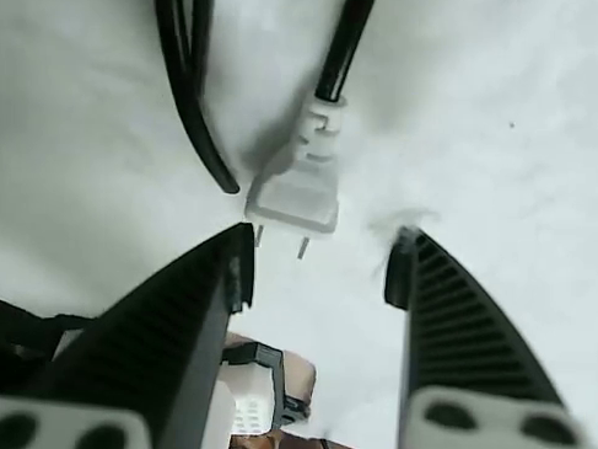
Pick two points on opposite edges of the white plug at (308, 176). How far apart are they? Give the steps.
Real size: about 1.9 cm
Endpoints: (261, 171), (337, 180)
Size in the image = sqrt((337 - 261)^2 + (180 - 171)^2) = 77 px
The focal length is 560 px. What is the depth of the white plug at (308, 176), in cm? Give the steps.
Distance from the camera = focal length * real size / size in the image = 560 * 1.9 / 77 = 13.8 cm
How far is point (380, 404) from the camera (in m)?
0.26
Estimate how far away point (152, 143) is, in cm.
14.5
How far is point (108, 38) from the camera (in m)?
0.12
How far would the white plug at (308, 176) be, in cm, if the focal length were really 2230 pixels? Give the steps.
Distance from the camera = focal length * real size / size in the image = 2230 * 1.9 / 77 = 55.0 cm
